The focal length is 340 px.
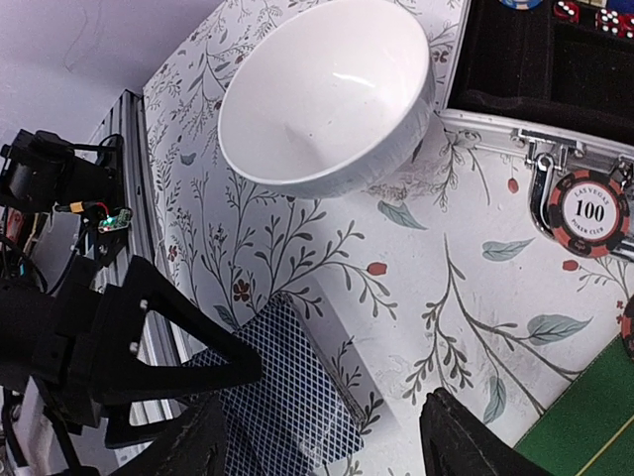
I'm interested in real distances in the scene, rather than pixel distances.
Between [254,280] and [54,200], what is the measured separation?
27.5 cm

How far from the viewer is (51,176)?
0.905 feet

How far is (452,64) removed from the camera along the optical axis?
0.147m

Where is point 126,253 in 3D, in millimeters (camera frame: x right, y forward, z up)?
(-203, 317, -19)

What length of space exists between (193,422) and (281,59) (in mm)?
191

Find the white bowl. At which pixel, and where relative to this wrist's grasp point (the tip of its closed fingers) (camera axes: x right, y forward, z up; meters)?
(327, 99), offset (0.004, 0.113, 0.140)

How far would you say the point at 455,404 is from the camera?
0.078 meters

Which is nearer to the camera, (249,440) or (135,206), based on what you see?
(249,440)

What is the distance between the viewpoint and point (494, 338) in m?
0.138

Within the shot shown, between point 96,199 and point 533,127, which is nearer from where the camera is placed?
point 533,127

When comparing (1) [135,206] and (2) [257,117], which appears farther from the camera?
(1) [135,206]

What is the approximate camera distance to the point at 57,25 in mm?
329

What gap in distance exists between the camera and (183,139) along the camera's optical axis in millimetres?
313

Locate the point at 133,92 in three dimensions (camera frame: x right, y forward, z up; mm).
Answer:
(-317, 481, 244)

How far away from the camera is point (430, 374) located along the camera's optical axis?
14.9 centimetres

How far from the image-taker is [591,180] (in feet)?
0.376

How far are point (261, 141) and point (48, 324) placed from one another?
14.2 cm

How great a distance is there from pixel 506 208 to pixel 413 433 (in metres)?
0.121
